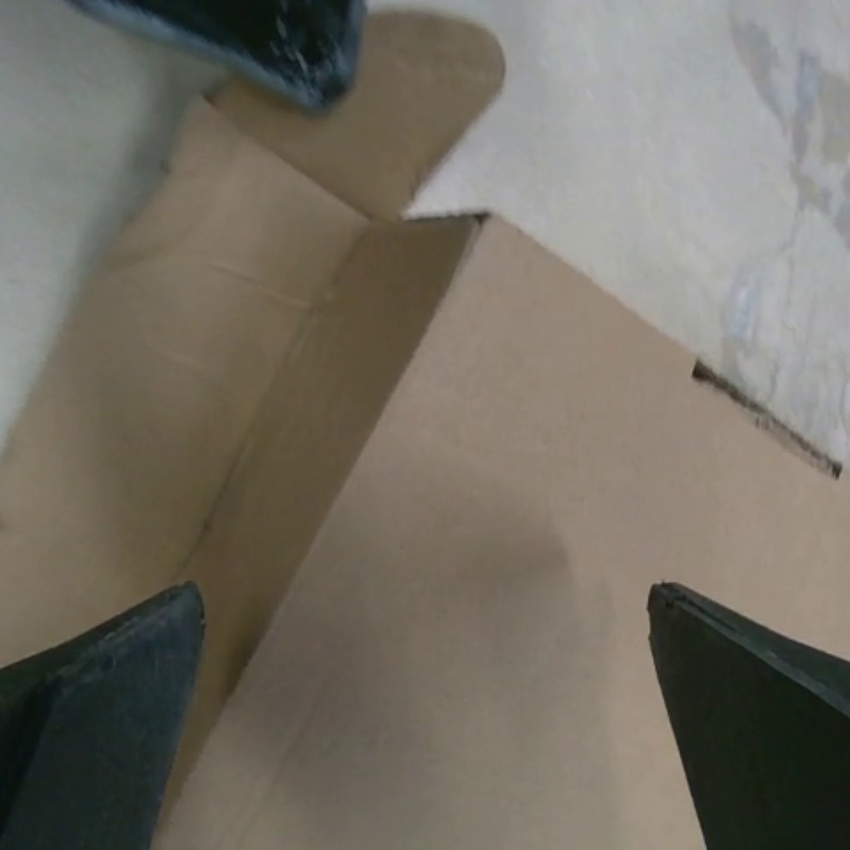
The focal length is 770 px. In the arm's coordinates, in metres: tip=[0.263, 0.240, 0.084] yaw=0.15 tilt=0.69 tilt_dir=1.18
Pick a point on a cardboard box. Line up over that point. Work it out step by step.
Cardboard box: at (356, 408)
Going straight down, the gripper lands at: (410, 556)
Error right in the image ≈ -0.007 m
Error up in the image ≈ 0.029 m
Image right, in the arm's axes = (cos(yaw), sin(yaw)) = (cos(0.15), sin(0.15)) = (0.989, 0.149)
Image up, in the arm's axes = (-sin(yaw), cos(yaw)) = (-0.149, 0.989)
Move = error right × image right + error up × image up = -0.007 × (0.989, 0.149) + 0.029 × (-0.149, 0.989) = (-0.011, 0.028) m
New position = tip + move = (0.263, 0.240) + (-0.011, 0.028) = (0.252, 0.268) m
Distance to move = √((-0.011)² + 0.028²) = 0.030 m
Lined up before moving (within 0.02 m)? 0.030 ≥ 0.02, so no
